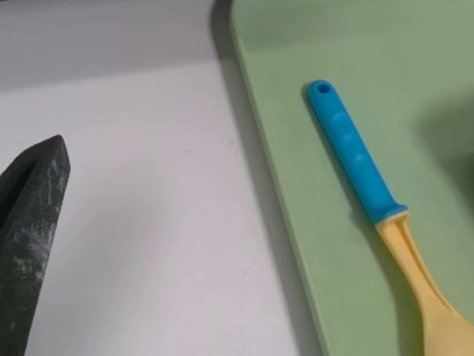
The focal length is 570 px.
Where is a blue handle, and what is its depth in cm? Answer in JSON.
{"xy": [335, 120], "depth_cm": 27.3}
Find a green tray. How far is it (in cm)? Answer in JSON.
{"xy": [448, 35], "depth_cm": 31.5}
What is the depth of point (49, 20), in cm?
27.7
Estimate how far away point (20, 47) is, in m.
0.270
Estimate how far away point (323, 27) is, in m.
0.301
